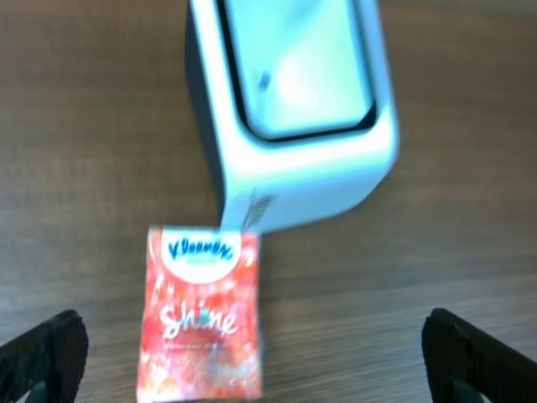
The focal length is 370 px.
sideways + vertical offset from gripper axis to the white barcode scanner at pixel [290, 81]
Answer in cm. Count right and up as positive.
1.6, 4.7
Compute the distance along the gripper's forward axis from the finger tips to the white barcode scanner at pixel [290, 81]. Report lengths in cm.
10.3
